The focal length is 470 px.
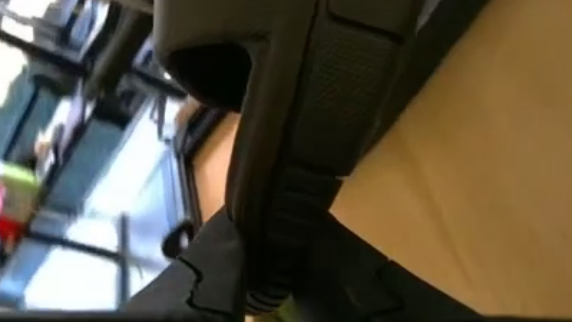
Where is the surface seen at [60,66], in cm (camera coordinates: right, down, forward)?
(-56.8, -23.9, 109.8)

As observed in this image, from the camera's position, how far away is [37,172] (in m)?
2.28

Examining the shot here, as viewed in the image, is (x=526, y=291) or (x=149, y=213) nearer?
(x=526, y=291)

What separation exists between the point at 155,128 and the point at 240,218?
3.47m

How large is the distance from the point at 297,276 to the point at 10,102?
3.84 meters

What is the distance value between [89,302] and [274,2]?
362.4 centimetres

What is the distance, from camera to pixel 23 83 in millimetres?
3238

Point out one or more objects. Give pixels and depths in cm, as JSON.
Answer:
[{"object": "slide", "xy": [267, 265], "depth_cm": 9.1}]

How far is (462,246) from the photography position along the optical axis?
0.22 m

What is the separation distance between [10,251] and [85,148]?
4.370 ft

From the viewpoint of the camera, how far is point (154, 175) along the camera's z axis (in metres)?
3.21

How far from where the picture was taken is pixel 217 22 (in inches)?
3.06

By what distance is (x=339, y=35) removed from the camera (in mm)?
73

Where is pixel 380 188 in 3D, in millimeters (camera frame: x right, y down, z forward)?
(51, 15, 267)

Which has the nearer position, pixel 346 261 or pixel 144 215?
pixel 346 261

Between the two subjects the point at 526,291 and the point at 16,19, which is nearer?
the point at 526,291

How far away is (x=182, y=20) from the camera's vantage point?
8.2cm

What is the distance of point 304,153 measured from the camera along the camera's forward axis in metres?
0.08
